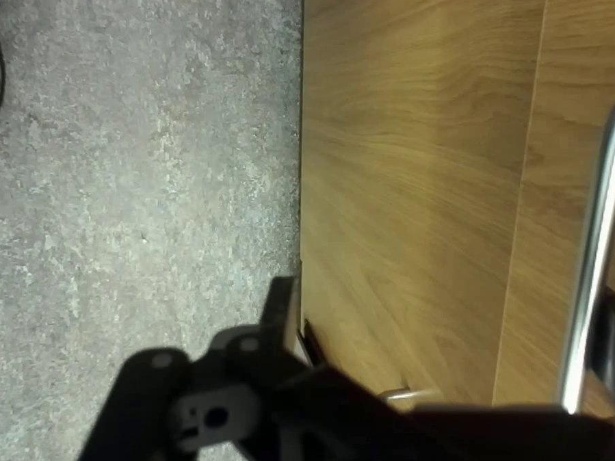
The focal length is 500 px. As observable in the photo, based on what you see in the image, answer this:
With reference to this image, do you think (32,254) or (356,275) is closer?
(356,275)

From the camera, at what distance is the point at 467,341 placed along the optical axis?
0.307 metres

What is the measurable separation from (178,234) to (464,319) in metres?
0.651

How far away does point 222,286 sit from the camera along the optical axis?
36.14 inches

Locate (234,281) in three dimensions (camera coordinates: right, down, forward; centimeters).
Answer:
(-13.1, 9.3, 91.9)

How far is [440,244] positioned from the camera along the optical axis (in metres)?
0.337

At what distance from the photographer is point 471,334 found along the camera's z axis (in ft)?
0.988

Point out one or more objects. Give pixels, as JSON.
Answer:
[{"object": "silver bar handle", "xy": [597, 244]}]

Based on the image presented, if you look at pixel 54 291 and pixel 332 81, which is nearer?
pixel 332 81

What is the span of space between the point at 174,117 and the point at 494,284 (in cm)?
66.6

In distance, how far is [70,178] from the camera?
2.674 feet

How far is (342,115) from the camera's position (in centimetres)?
55.2

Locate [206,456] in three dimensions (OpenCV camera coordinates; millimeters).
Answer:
(-203, 456, 1019)

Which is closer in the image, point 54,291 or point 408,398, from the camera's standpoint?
point 408,398

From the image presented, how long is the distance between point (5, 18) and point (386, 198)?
2.129 ft

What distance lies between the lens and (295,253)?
3.045 feet

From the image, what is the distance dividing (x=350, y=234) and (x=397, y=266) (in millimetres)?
134

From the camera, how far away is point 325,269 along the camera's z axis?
2.177ft
